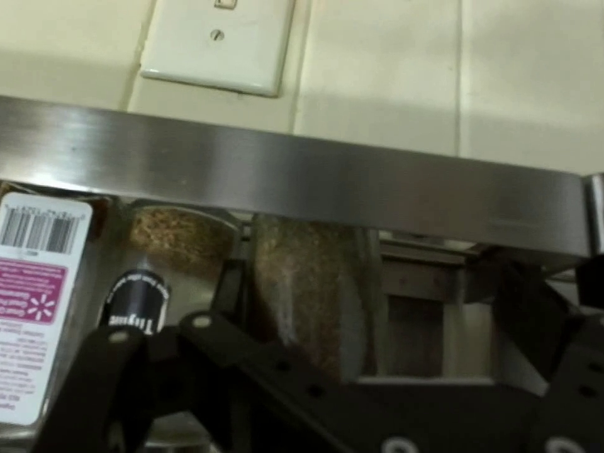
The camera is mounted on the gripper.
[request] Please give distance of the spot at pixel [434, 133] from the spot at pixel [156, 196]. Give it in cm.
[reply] That's roughly 15.6 centimeters.
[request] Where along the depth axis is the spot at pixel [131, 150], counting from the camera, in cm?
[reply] 12.4 centimeters, roughly.
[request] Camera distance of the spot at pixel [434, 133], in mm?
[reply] I'd say 231 millimeters.
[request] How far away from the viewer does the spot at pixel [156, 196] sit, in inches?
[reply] Somewhere near 4.8 inches.
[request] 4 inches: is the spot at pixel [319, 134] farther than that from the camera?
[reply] yes
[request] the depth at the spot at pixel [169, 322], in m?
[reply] The depth is 0.144 meters.
